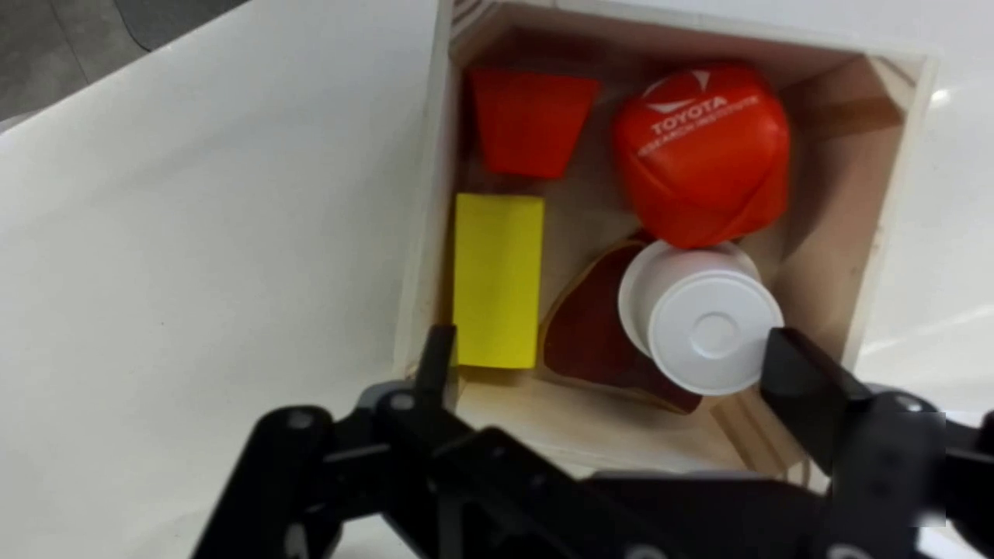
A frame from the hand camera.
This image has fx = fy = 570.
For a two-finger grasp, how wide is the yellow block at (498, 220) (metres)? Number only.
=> 0.028
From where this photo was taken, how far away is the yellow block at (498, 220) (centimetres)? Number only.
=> 18.6
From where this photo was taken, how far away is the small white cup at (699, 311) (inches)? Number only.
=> 6.3
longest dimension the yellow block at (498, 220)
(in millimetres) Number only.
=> 58
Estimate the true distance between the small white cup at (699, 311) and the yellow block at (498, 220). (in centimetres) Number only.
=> 6.8
